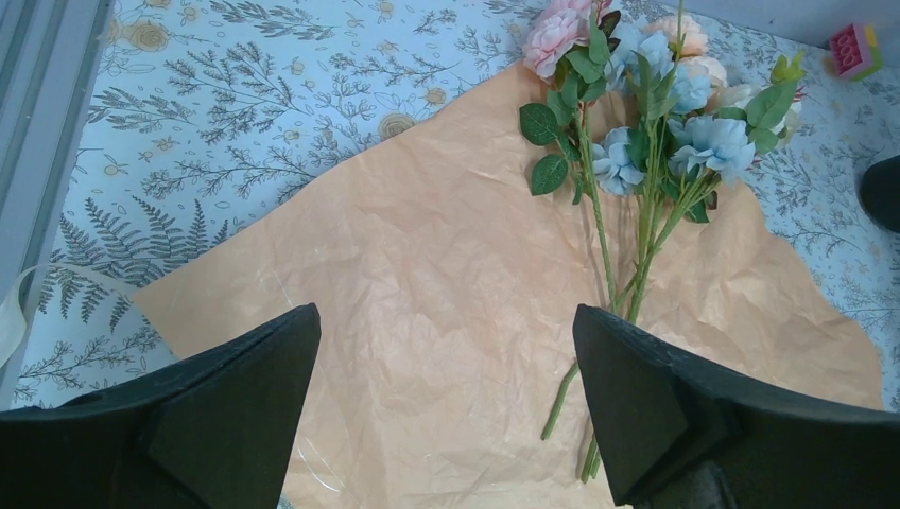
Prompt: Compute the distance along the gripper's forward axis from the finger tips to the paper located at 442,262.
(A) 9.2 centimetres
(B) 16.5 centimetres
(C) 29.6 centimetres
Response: B

